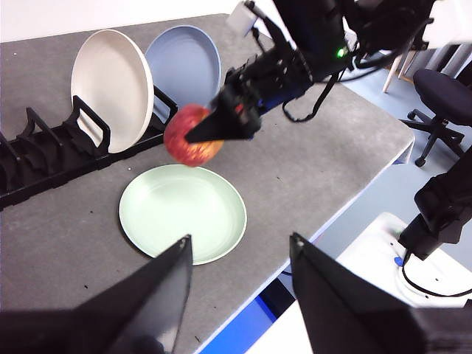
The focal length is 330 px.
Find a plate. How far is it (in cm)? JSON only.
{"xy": [183, 211], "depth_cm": 55.3}
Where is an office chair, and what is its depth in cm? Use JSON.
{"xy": [446, 96], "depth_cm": 198.6}
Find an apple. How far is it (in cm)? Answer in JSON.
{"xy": [181, 142], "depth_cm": 43.7}
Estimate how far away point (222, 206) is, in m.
0.577
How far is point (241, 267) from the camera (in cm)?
51.3
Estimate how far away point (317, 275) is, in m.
0.098
